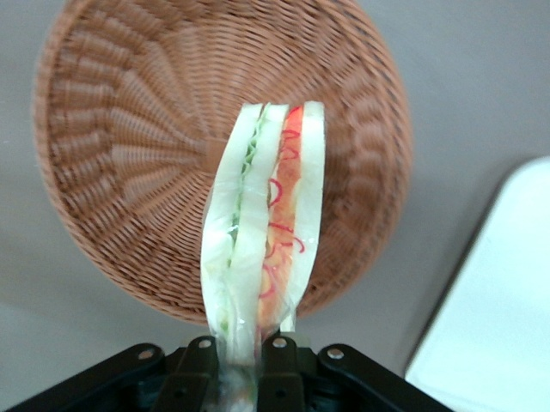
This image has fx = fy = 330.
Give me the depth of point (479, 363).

32.3 cm from the camera.

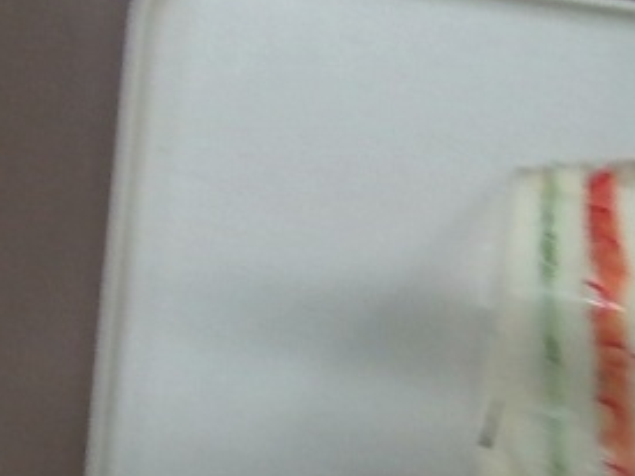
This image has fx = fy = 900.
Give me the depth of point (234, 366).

37.8 cm from the camera.

